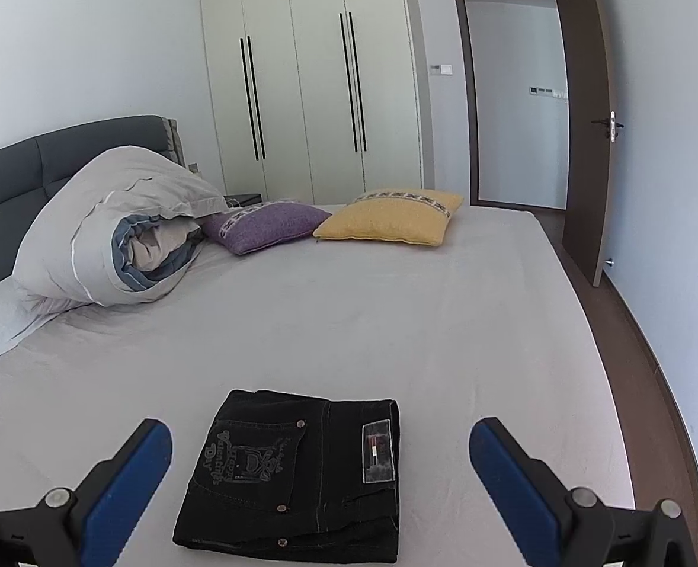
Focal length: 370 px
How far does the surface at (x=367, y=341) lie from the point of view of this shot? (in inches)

Approx. 26.5 inches

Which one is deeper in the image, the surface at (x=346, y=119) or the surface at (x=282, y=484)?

The surface at (x=346, y=119)

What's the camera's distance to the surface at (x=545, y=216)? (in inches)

Approx. 120.6 inches

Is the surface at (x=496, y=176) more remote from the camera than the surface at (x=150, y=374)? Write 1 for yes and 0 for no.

1

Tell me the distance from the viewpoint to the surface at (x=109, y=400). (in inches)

Approx. 22.6 inches

